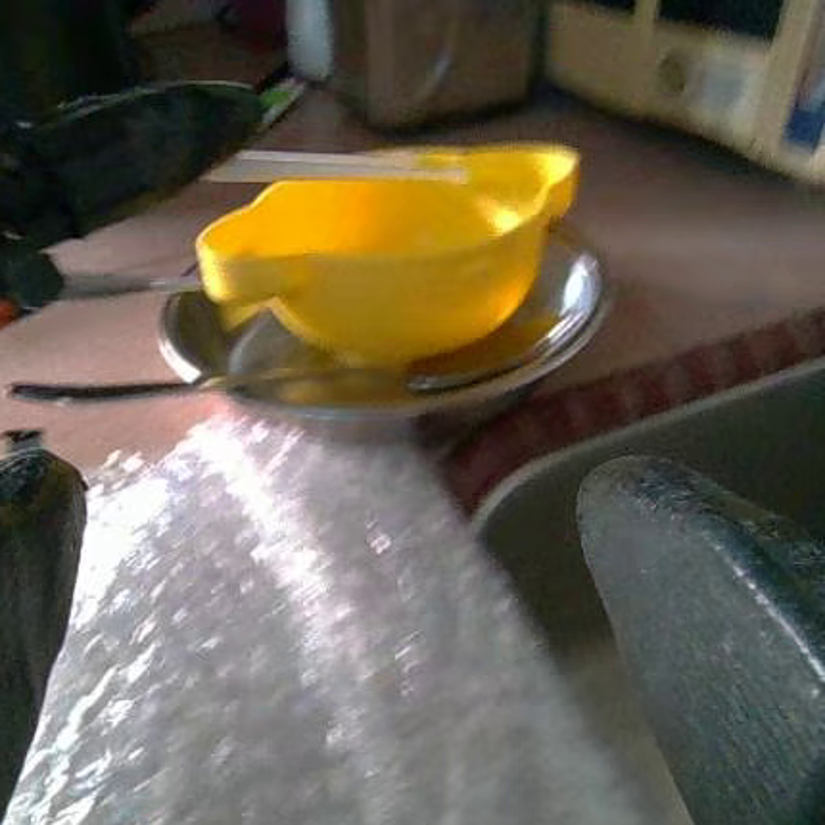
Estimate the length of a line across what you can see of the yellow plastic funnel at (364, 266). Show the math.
Actual size ≈ 12.0 cm
Opposite edges: (225, 305), (565, 211)
Size in pixels = √((565 − 225)² + (305 − 211)²) = 353 px
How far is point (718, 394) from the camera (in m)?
0.275
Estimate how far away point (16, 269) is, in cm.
21.1
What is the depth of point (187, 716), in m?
0.164
